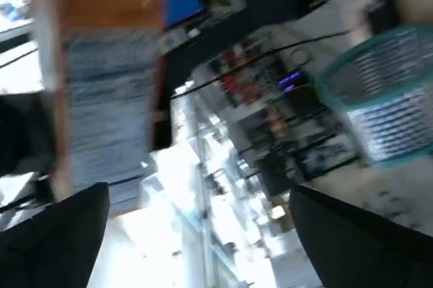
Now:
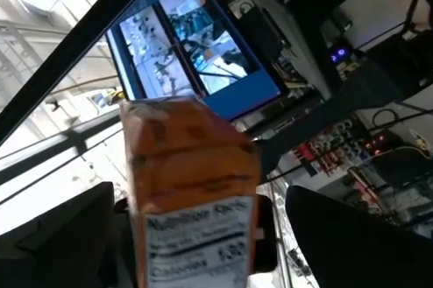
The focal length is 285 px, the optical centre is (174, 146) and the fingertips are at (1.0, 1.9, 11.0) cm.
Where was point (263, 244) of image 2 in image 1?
[163, 125]
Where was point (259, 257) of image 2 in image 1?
[159, 136]
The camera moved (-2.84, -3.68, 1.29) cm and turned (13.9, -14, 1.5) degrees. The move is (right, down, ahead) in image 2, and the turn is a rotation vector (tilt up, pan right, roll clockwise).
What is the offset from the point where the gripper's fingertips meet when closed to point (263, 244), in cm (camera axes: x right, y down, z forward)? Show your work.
Same point in image 1: (163, 125)
Lens distortion: small
With the camera's turn undone = (163, 125) rotated by (-13.9, 14, -1.5) degrees = (234, 195)
Shift in y = 195 - 244 = -49 px
Pixels from centre = 195 - 146 = 49 px
Depth = (focal length · move down - pixels from centre · move ahead) / shift = (285 · (-3.68) - 49 · 1.29) / (-49) = (-1048.8 - 63.21) / (-49) = -1112.01 / (-49) = 22.7 cm
Right of the camera = (x - centre x) · depth / focal length = (263 - 174) · 22.7 / 285 = 7.1 cm
Down from the camera = (y - centre y) · depth / focal length = (244 - 146) · 22.7 / 285 = 7.8 cm
Offset = (right, down, depth) - fingertips = (7.1, 7.8, 22.7) - (1.0, 1.9, 11.0) = (6.1, 5.9, 11.7) cm
Would the fingertips close on that exact spot? no
